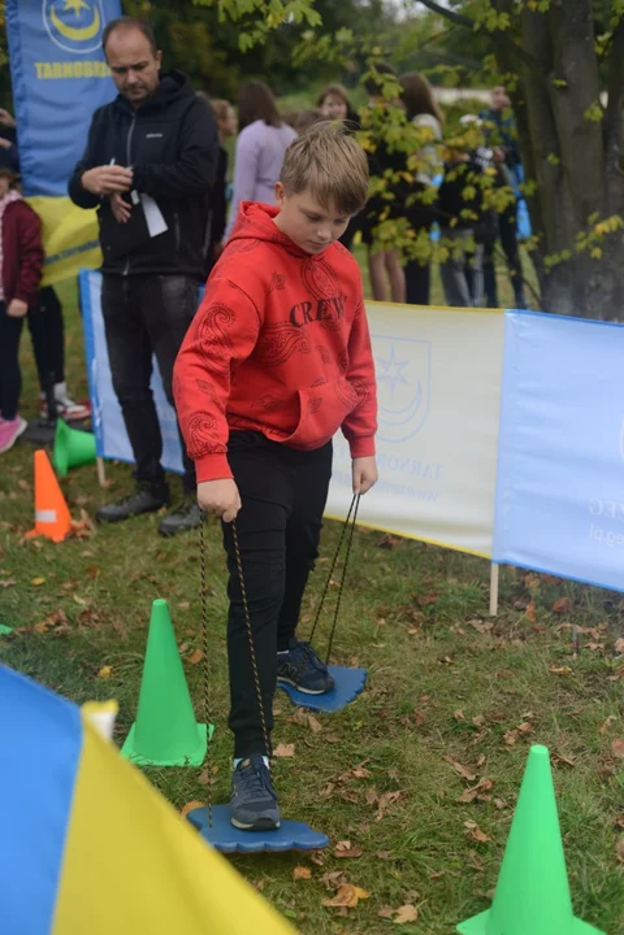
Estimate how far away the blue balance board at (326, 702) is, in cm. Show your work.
Edges: (289, 700), (366, 672)
Actual size ~ 32.7 cm
Apparent size = sqrt((366 - 289)**2 + (700 - 672)**2) = 82 px
Focal length ~ 1050 px
Depth = focal length * actual size / apparent size = 1050 * 32.7 / 82 = 418.7 cm
